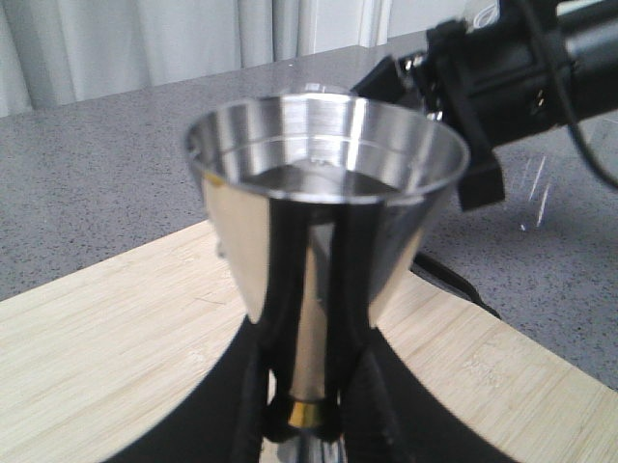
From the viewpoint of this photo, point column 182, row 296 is 291 millimetres away.
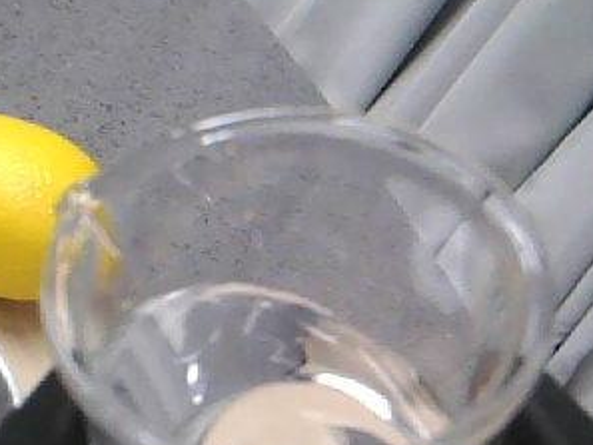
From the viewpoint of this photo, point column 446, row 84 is 662 millimetres away.
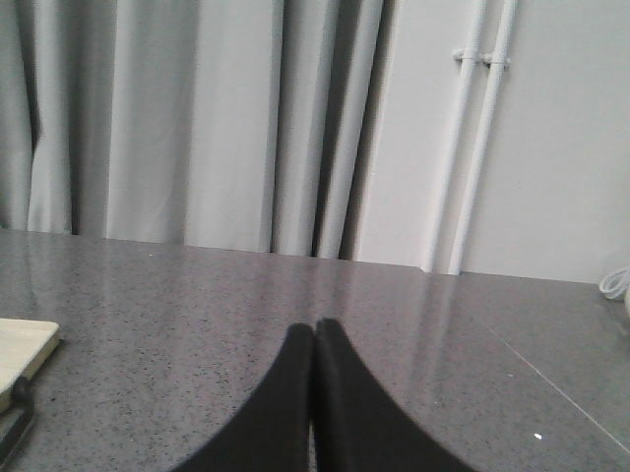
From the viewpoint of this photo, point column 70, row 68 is 673 millimetres away.
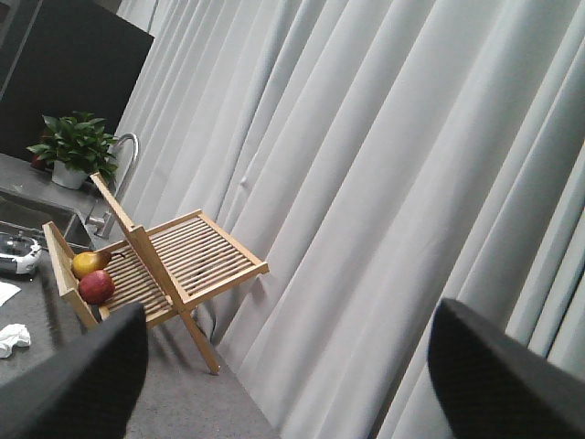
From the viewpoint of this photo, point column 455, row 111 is 795 millimetres away.
